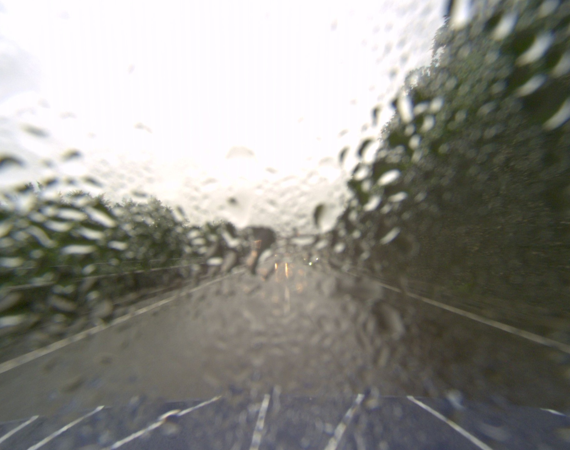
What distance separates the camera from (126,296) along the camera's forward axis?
8.85 metres

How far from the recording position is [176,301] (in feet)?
29.9

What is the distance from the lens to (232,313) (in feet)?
24.1

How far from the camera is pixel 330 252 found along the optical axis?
139 feet

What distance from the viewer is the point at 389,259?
16.0 metres

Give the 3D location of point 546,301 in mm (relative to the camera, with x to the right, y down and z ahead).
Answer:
(5594, 1674, 6211)

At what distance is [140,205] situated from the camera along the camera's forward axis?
1353 inches

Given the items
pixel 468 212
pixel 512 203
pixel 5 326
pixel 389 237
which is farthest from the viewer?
pixel 389 237

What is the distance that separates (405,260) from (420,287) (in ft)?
9.90

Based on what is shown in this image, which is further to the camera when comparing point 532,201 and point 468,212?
point 468,212

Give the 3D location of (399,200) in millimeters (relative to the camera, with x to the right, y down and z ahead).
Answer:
(6739, -1342, 17289)

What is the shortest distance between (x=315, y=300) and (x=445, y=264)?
5.08 meters

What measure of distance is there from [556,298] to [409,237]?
8.32 m

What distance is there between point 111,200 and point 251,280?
45120 mm

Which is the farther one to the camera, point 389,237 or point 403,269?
point 389,237

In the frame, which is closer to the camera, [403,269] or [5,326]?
[5,326]

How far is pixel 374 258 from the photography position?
18.7m

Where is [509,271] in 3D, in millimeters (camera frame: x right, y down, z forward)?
(5694, 1224, 7407)

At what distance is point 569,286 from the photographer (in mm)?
5829

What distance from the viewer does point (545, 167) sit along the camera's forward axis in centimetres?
763

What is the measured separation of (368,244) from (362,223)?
14.2 feet

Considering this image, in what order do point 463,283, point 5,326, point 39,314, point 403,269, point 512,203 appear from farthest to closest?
point 403,269
point 463,283
point 512,203
point 39,314
point 5,326

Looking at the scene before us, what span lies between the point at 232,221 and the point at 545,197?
67706 millimetres
